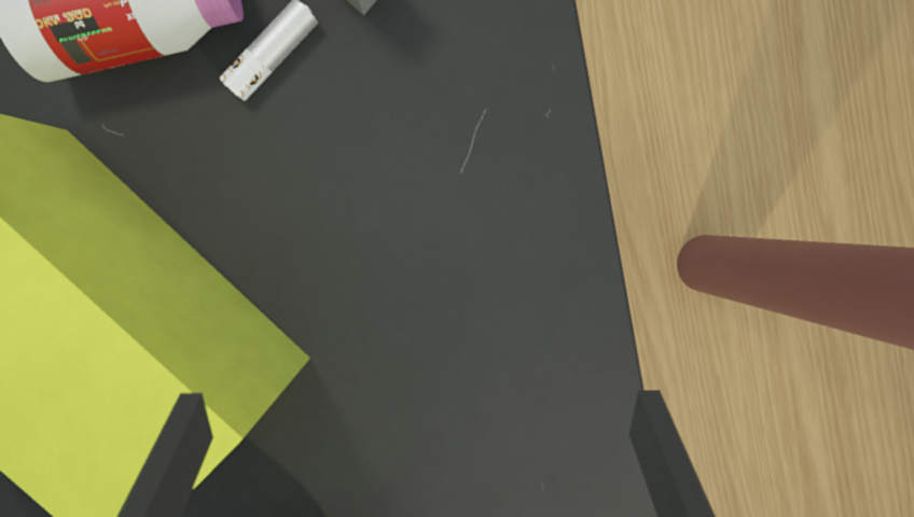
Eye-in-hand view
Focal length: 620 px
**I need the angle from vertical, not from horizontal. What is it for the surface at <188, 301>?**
0 deg.

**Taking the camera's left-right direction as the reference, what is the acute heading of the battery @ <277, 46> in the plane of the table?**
46 deg.

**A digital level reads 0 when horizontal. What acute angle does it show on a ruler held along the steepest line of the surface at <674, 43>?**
0 deg.

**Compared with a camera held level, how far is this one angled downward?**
85 deg.

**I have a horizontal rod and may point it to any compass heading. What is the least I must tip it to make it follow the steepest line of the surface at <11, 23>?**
13 deg.

